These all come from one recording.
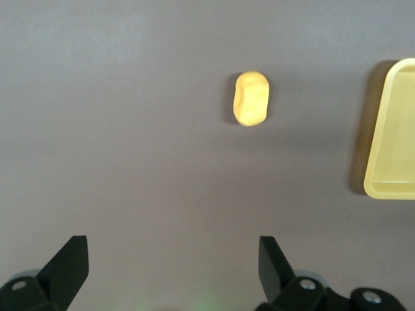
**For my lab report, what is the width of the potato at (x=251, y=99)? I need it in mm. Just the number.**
56

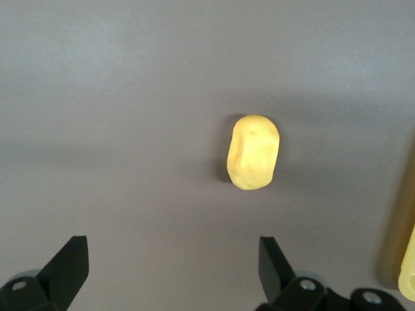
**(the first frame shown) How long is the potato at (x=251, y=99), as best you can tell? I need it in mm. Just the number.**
91

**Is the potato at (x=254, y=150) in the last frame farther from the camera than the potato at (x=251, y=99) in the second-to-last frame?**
no

